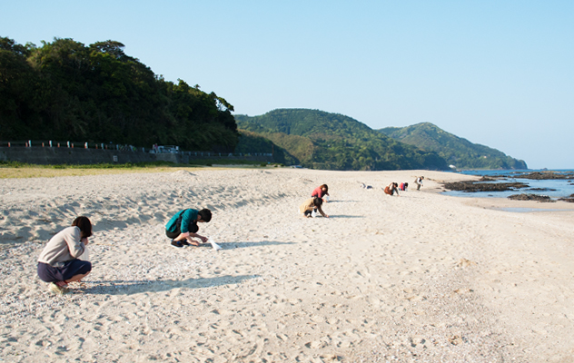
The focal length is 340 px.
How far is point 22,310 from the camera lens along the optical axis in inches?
162

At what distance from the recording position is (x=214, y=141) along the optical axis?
56469 mm

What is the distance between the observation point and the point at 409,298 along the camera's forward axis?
5.04 m

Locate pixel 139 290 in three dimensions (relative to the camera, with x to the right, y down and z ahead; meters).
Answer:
(-2.14, 1.59, 4.93)

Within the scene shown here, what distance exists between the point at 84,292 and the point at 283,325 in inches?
112

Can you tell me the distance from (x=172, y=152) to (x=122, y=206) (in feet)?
92.8

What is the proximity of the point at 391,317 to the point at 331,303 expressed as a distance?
0.81 m

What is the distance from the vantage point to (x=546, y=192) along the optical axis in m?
27.3

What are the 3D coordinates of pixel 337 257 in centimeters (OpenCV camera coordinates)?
(102, 154, 689)

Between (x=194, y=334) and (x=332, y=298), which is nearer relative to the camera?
(x=194, y=334)

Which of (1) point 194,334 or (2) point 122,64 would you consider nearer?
(1) point 194,334

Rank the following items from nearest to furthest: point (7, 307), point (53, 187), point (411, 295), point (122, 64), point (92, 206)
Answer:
point (7, 307) < point (411, 295) < point (92, 206) < point (53, 187) < point (122, 64)

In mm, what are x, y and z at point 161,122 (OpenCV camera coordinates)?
(-16991, -7913, 45969)

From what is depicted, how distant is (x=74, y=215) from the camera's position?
8359 mm

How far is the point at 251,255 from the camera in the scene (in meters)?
6.84

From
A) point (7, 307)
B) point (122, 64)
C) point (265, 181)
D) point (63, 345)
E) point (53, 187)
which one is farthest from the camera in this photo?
point (122, 64)

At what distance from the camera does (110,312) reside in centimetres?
423

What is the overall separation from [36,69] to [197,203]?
88.6ft

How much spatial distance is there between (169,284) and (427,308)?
149 inches

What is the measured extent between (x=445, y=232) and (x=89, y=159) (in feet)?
86.1

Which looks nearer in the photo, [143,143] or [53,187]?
[53,187]

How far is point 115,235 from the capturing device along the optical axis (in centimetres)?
783

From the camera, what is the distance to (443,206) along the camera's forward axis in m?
15.1
